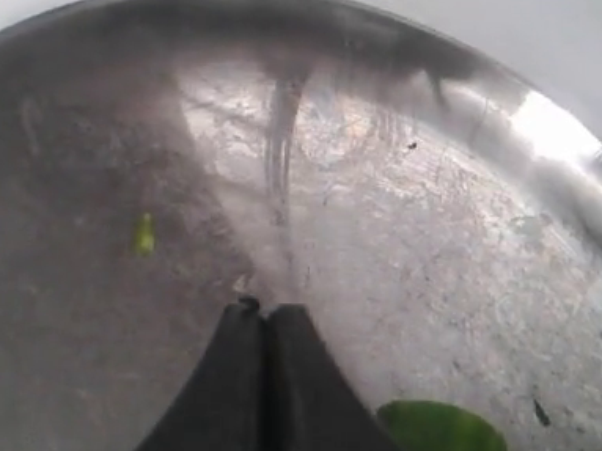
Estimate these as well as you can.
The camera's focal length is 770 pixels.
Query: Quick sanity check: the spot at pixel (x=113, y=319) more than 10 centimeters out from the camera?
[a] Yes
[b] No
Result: a
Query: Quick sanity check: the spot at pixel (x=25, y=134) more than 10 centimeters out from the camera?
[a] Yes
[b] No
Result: a
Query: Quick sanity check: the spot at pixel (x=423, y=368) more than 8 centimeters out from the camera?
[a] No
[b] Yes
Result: b
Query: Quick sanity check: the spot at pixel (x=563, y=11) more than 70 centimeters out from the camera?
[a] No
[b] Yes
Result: a
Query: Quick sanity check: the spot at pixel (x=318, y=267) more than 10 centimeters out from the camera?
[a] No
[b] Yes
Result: b
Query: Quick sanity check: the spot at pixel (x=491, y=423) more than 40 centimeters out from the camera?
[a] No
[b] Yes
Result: a
